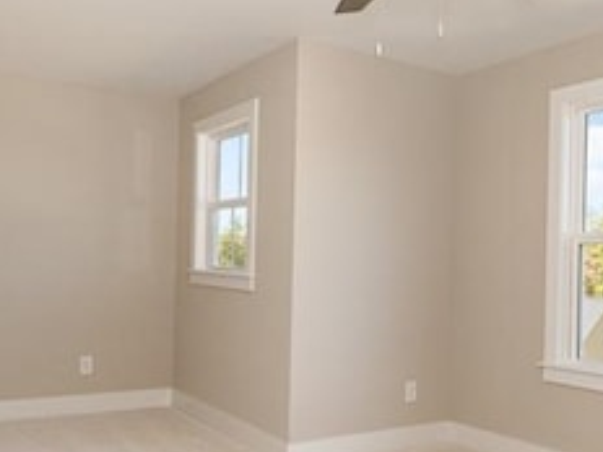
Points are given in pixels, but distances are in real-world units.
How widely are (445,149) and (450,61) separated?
22.8 inches

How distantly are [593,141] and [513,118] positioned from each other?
535 millimetres

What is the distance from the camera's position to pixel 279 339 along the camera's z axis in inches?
165

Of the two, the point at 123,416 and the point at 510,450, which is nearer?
the point at 510,450

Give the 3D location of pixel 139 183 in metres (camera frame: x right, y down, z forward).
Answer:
(-1.24, -0.32, 5.67)

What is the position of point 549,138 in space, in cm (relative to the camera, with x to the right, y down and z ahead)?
(144, -49, 402)

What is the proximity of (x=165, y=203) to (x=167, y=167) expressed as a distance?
289 mm

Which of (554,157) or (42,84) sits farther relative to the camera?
(42,84)

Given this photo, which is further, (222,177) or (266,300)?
(222,177)

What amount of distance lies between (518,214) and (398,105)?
1.01m

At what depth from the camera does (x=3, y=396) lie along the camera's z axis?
5.14 metres

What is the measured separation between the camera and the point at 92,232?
5.50 m

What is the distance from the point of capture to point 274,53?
4.42 m

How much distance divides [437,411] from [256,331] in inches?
51.3

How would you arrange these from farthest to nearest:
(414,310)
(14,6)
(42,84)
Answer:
(42,84) > (414,310) > (14,6)

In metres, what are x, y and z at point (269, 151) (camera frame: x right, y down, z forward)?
(-0.18, -0.45, 4.42)

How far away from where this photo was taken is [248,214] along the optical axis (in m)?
4.64

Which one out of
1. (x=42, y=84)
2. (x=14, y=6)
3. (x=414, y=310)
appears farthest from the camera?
(x=42, y=84)

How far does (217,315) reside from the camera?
502cm

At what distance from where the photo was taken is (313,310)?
4.14 meters

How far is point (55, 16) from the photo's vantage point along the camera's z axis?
13.0 ft

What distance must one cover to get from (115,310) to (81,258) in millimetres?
469

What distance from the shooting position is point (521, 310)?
4.17 meters
